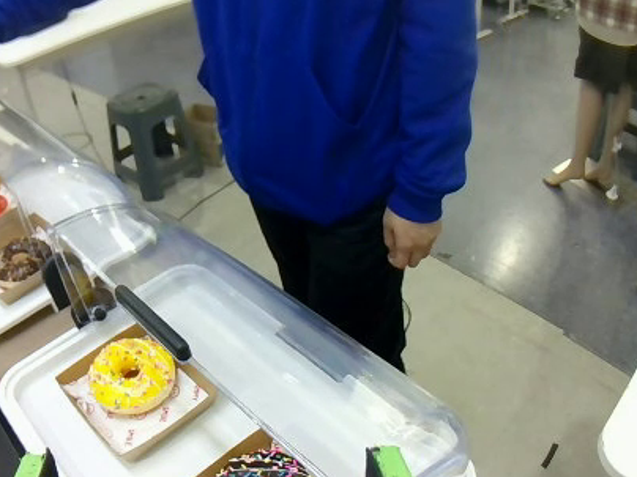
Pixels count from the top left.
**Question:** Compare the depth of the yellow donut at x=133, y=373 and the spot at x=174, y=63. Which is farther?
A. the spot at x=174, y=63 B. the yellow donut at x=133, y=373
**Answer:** A.

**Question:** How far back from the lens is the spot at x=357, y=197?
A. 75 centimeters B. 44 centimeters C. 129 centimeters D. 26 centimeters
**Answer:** A.

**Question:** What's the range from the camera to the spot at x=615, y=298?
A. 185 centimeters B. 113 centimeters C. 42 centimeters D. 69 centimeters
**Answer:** A.

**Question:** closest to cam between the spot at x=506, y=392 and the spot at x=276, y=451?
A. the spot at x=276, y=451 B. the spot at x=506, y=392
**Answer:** A.

